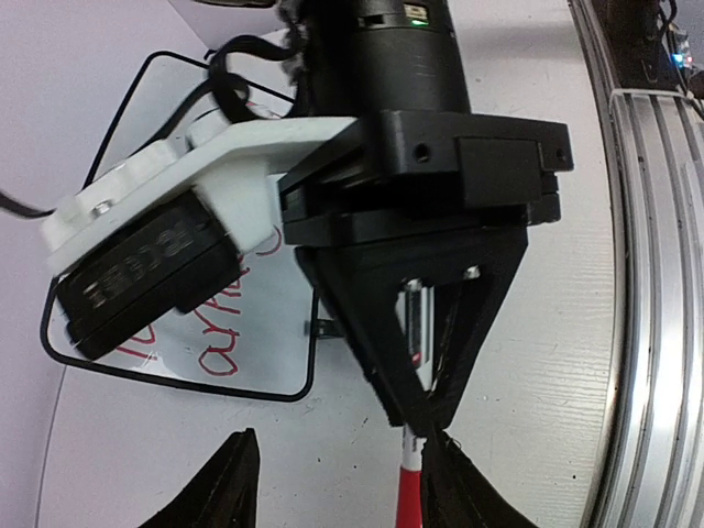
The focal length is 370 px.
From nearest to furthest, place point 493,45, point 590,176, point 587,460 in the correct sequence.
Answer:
point 587,460 → point 590,176 → point 493,45

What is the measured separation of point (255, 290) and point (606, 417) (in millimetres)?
288

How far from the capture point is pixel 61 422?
45.7 centimetres

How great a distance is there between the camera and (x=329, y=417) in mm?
298

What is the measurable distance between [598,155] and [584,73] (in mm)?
120

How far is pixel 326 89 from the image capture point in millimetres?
102

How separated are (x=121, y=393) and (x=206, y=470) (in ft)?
1.489

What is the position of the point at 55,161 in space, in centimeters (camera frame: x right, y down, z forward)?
(-48.4, -16.3, 48.9)

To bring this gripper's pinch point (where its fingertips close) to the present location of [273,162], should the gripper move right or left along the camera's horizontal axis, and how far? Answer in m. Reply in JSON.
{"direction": "left", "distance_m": 0.018}

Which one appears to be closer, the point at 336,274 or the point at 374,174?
the point at 374,174

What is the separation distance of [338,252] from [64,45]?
2.298ft

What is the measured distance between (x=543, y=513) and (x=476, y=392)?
0.362ft

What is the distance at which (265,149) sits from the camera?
0.082 meters

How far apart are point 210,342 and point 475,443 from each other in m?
0.211

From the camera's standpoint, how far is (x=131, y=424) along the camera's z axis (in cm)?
38.8

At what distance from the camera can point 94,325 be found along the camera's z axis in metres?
0.076

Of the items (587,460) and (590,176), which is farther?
(590,176)

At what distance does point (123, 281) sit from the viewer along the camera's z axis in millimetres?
78

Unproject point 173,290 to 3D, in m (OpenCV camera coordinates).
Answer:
(-0.040, 0.008, 0.083)

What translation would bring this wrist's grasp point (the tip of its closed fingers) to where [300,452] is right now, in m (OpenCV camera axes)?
(-0.037, 0.118, 0.201)

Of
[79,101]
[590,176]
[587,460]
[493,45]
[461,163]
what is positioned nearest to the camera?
[461,163]

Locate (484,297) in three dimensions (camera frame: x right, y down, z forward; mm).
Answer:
(46, 13, 115)

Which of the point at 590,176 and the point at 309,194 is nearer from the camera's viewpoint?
the point at 309,194

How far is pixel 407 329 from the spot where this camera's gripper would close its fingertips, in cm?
4.7

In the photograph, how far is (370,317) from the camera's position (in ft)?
0.331

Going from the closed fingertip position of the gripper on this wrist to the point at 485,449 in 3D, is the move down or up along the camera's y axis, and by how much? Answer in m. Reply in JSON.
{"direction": "down", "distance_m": 0.089}

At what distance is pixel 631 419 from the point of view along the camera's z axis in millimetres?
189
